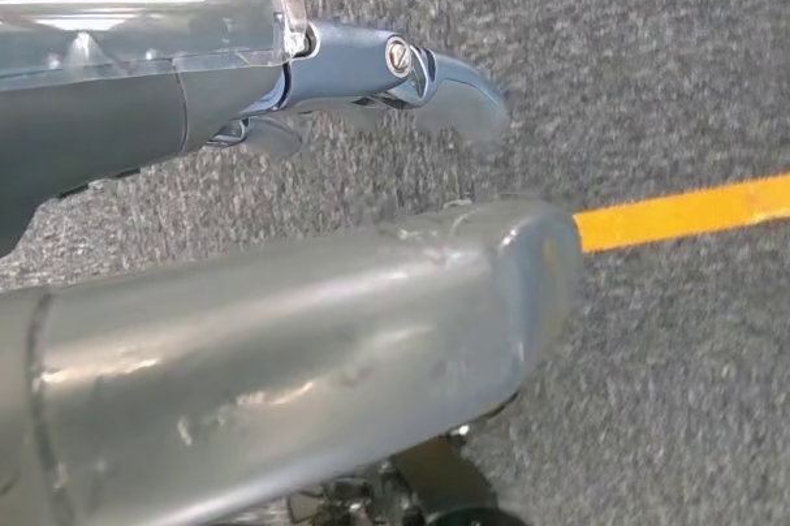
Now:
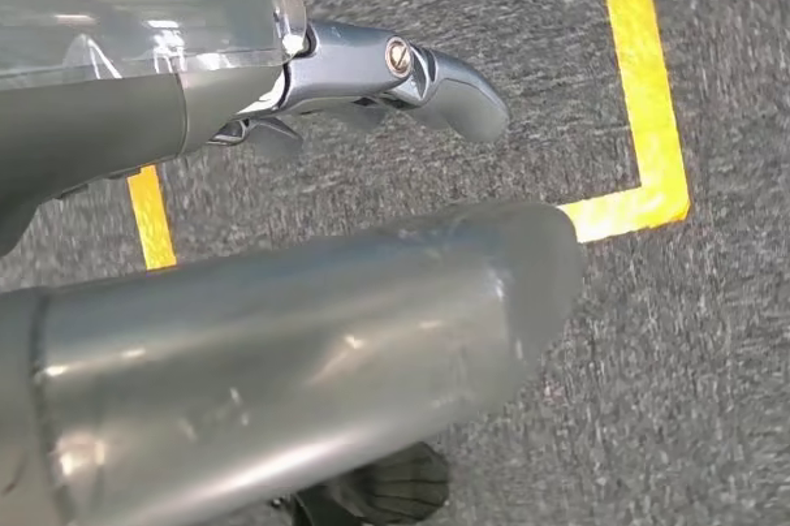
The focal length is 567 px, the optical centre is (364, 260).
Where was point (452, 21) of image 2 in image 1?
out of view
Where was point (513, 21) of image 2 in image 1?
out of view
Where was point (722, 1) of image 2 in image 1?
out of view
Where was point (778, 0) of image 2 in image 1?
out of view
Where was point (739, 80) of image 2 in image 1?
out of view
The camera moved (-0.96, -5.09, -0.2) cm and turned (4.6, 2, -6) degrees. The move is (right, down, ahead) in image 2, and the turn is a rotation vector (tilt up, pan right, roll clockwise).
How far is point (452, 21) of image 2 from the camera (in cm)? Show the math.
Match in image 1: out of view, so can't triangulate
Depth ~ 45.4 cm
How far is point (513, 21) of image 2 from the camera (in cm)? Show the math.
Match in image 1: out of view, so can't triangulate
Depth ~ 44.3 cm
